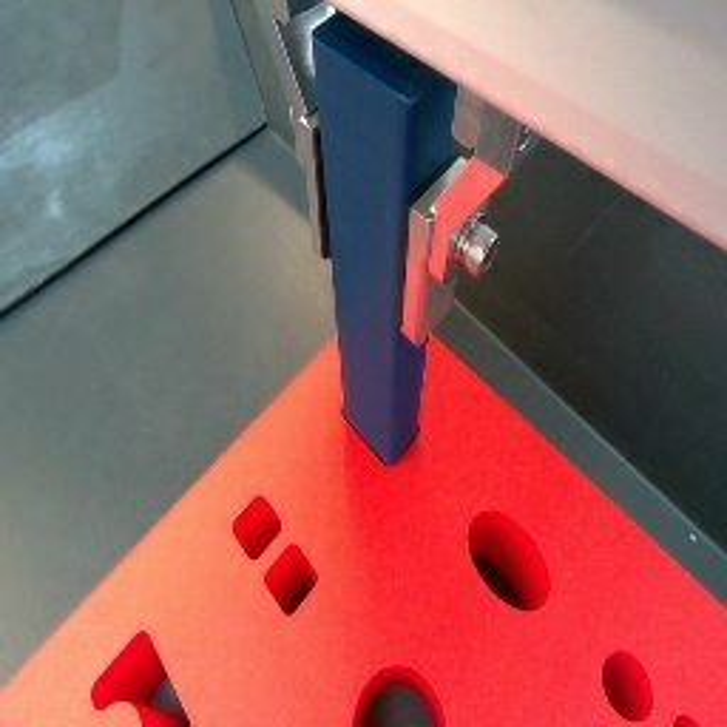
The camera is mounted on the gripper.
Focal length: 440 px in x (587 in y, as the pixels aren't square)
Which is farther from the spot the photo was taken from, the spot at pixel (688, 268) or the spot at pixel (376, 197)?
the spot at pixel (688, 268)
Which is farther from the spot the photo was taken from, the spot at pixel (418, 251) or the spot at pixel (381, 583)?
the spot at pixel (381, 583)
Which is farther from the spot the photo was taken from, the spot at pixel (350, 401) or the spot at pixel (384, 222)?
the spot at pixel (350, 401)
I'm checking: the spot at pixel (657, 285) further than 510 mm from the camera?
no
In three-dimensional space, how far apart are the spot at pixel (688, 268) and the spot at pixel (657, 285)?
14 mm
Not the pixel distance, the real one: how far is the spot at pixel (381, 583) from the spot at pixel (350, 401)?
61 mm
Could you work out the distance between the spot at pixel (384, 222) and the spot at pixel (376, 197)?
6 mm
